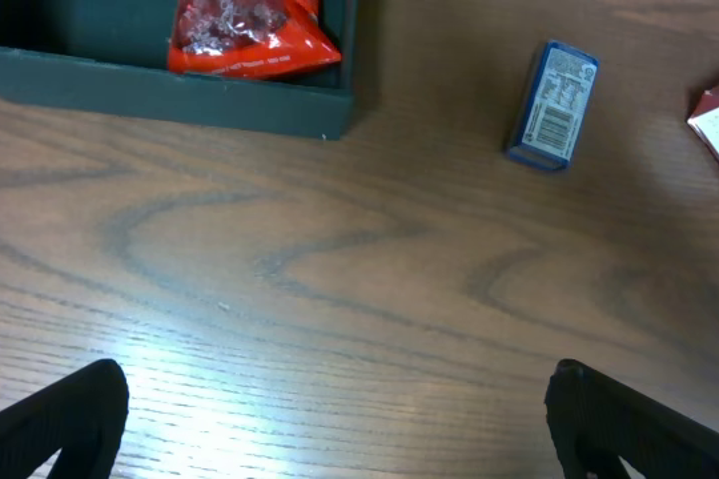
(1) Would the small blue box go between two walls 3.1 in apart?
Solution: Yep.
(2) checking depth order, the container or the small blue box nearer the camera?
Solution: container
(3) I need the length of the small blue box. Give it in inches.
Solution: 3.2
(4) How far does the container near column 115, row 72 sit from the small blue box near column 555, row 104? Give it in inches.
Solution: 10.1
